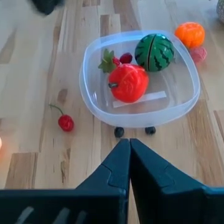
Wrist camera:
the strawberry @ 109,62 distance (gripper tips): 26.4 cm.
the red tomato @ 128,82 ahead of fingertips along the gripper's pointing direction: 20.2 cm.
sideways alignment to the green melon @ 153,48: Right 5.4 cm.
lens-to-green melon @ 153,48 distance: 32.0 cm.
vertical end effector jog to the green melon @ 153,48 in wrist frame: Up 3.8 cm.
